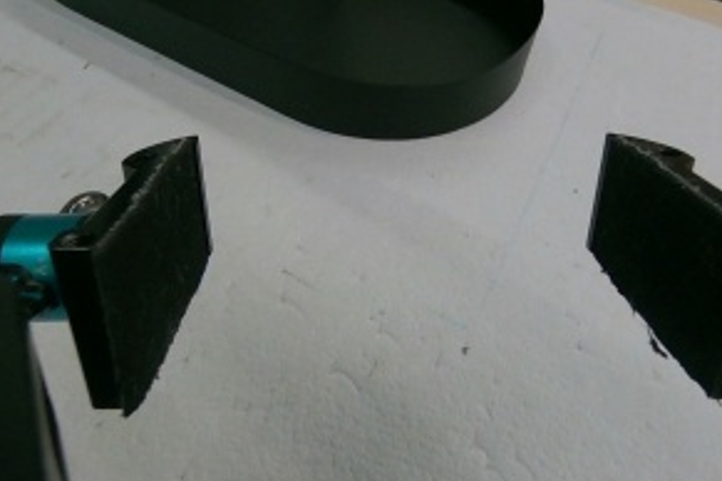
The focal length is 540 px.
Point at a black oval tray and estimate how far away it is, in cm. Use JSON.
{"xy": [343, 6], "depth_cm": 29.8}
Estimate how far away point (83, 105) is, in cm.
23.6
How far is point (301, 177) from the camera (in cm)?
21.6
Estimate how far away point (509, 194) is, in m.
0.216
